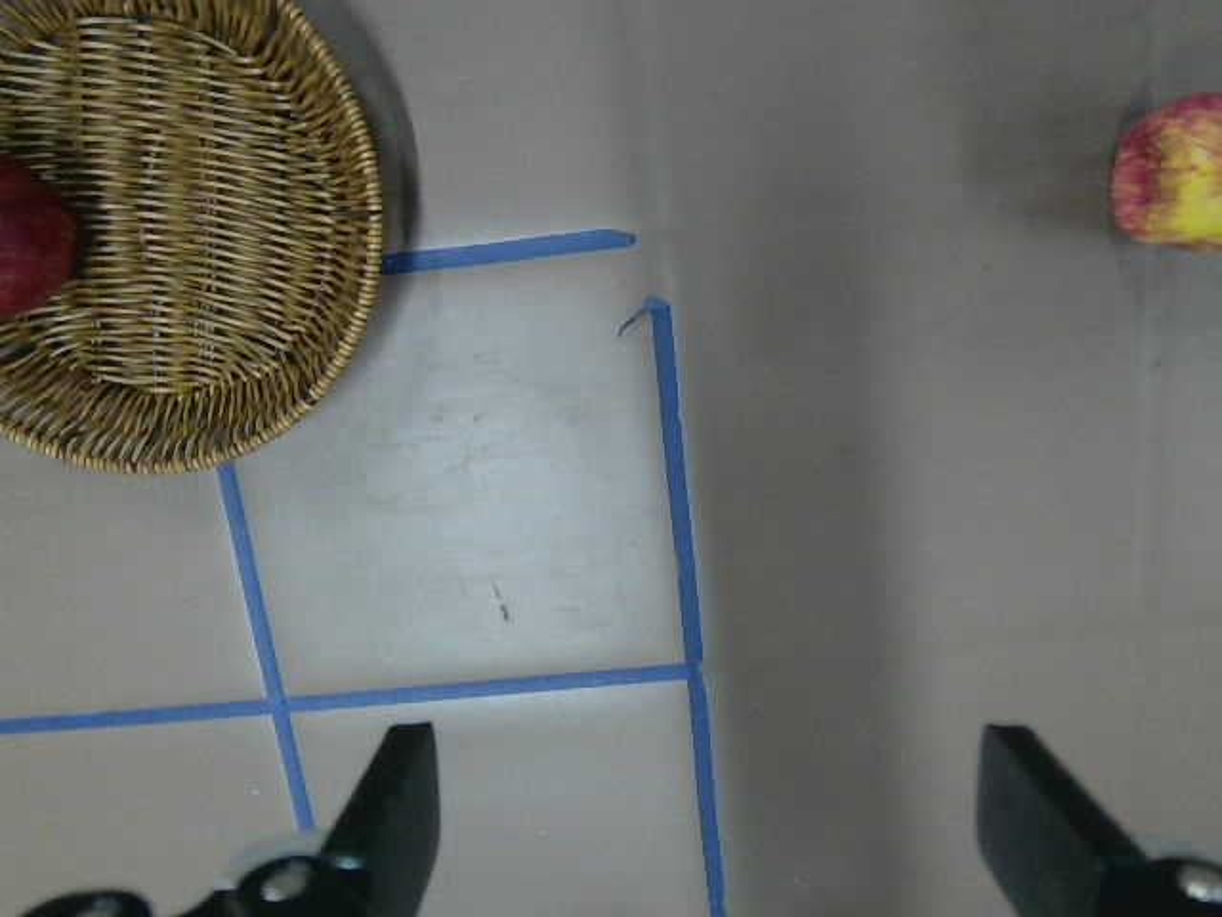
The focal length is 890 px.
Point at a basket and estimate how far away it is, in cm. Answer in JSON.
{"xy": [197, 128], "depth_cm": 42.5}
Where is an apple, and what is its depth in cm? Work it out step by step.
Location: (1169, 157)
Edges: (1166, 106), (1166, 243)
Span in the image = 243 − 106 = 137 px
Physical span ≈ 5.9 cm
Depth = focal length × physical span ÷ span in the image = 890 × 5.9 ÷ 137 = 38.3 cm
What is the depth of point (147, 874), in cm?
54.8
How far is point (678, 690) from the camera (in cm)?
50.3
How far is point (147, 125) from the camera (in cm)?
42.5
